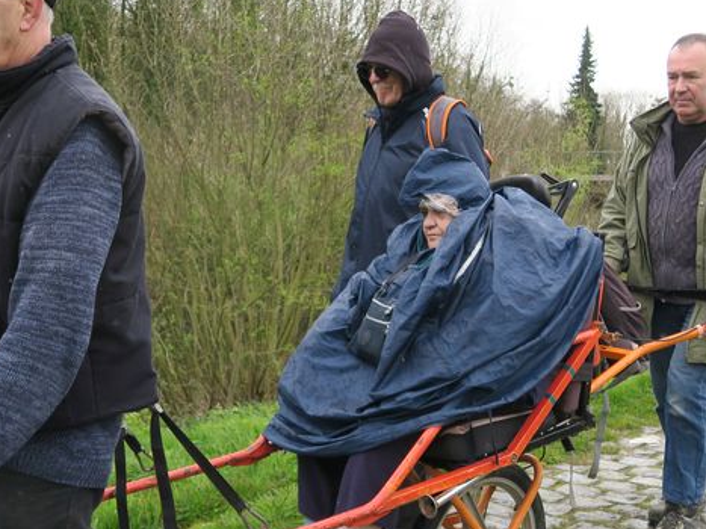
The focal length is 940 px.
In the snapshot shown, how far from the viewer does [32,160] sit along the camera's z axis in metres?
2.24

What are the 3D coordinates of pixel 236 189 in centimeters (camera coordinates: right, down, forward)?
(-127, -82, 1028)

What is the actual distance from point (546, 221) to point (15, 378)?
215 centimetres

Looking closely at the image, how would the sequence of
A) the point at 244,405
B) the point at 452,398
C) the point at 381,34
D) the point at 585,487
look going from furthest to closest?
the point at 244,405
the point at 585,487
the point at 381,34
the point at 452,398

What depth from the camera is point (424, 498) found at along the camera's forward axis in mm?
3282

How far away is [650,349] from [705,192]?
3.10 feet

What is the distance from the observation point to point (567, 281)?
135 inches

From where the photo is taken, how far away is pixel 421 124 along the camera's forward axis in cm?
418

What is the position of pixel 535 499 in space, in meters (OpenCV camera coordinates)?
(0.75, 0.96, 3.86)

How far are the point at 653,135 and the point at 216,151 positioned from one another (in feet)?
20.6

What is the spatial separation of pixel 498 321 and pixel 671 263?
66.8 inches

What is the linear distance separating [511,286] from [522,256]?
0.50 ft

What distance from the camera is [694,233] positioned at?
450 centimetres

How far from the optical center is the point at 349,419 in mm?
3193

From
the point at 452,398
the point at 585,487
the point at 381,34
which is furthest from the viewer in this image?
the point at 585,487

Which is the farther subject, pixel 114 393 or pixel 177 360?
pixel 177 360

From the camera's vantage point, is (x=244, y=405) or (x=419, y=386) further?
(x=244, y=405)

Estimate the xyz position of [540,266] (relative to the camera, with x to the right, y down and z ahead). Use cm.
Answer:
(68, 1, 343)

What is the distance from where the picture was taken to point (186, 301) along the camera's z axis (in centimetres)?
1052

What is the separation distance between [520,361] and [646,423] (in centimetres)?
407

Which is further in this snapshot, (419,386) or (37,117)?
(419,386)

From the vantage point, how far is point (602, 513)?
5151mm

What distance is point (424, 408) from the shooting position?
3162 millimetres
